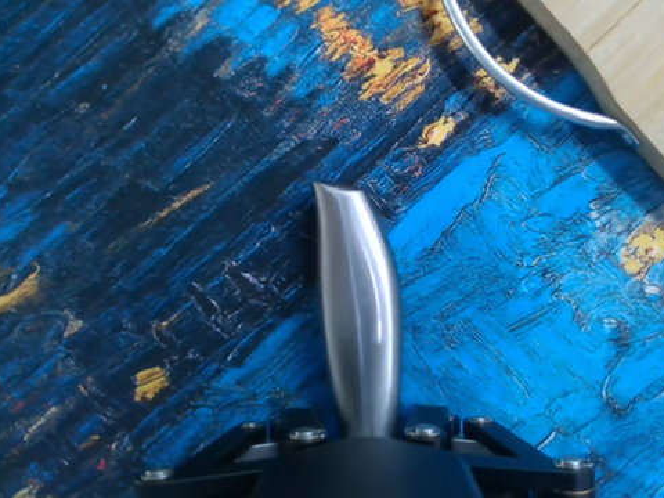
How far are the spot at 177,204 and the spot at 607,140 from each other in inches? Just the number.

7.1

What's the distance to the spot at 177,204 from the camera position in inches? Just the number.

10.3

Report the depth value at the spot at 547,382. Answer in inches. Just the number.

10.1

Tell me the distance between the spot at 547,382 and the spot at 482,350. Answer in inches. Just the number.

1.2

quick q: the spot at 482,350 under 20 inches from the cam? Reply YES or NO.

YES

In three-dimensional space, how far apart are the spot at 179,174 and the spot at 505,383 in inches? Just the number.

6.3

